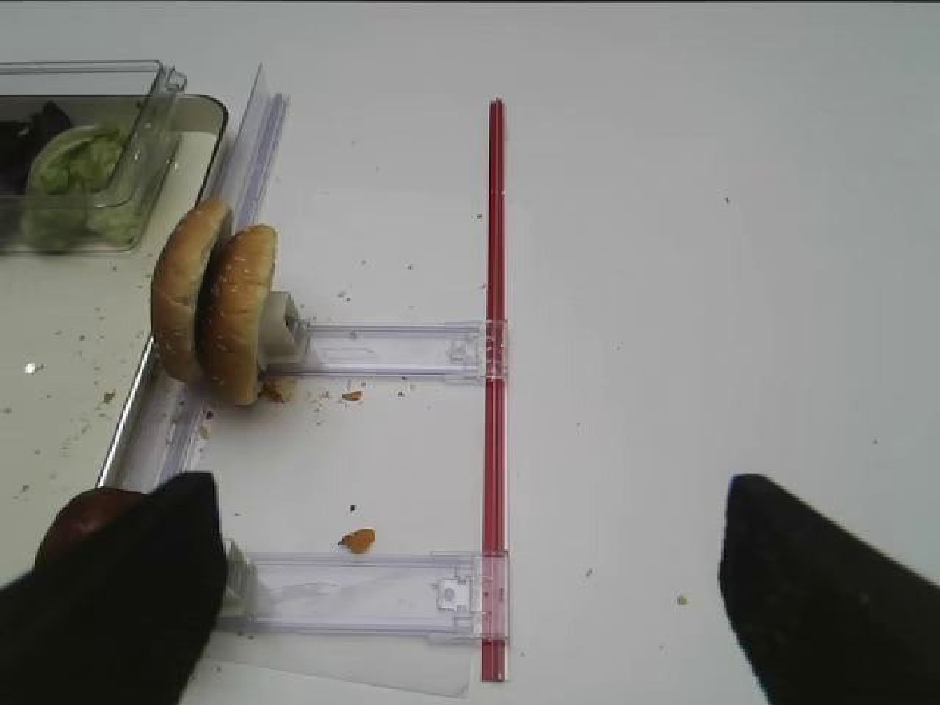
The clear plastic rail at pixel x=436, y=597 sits 33 centimeters from the camera.
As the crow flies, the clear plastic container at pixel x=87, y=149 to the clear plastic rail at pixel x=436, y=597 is 37 centimeters.
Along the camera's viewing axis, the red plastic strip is 31 centimeters out.
